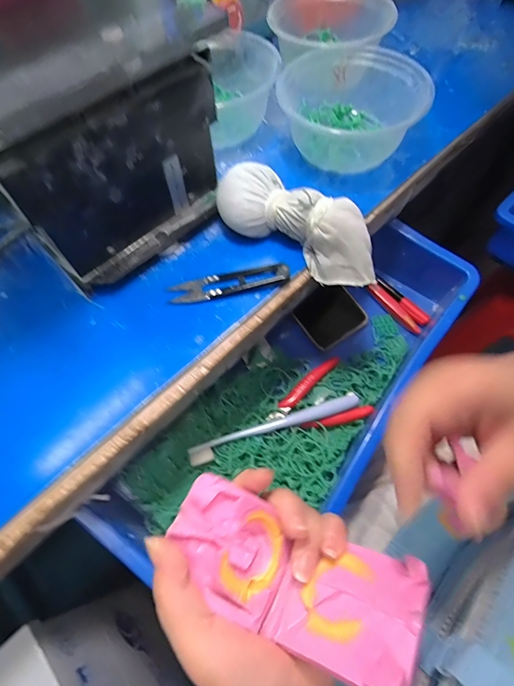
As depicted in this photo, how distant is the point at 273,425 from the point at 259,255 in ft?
0.576

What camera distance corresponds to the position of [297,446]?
368 mm

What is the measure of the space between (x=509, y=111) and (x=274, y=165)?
39.1 centimetres

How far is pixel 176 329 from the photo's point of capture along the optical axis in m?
0.285

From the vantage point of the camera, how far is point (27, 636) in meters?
0.323

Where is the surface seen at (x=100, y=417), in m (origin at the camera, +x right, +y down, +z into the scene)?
(-0.113, 0.053, 0.257)

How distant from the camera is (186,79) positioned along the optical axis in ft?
0.788

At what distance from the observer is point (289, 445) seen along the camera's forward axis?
0.368 m

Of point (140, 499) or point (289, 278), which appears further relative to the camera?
point (140, 499)

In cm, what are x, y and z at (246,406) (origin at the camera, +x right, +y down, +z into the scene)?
(-1.2, 7.0, 39.5)

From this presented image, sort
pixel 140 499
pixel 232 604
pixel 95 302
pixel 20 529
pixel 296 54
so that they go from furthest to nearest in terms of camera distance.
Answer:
1. pixel 296 54
2. pixel 140 499
3. pixel 95 302
4. pixel 20 529
5. pixel 232 604

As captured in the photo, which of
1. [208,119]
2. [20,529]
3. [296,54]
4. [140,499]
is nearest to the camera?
[20,529]

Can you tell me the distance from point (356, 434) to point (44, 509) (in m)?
0.275

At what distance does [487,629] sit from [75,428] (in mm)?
276

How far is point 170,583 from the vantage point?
0.572ft

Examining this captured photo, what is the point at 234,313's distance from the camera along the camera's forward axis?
0.291m

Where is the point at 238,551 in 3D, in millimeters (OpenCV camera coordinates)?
(-10, 114, 195)

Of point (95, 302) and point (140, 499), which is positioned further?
point (140, 499)

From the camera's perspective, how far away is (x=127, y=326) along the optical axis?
290 mm

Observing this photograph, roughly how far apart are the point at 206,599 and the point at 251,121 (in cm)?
42.2

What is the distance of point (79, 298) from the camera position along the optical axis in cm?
30.2

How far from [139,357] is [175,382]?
0.118 feet

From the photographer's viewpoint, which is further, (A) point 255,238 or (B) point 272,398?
(B) point 272,398
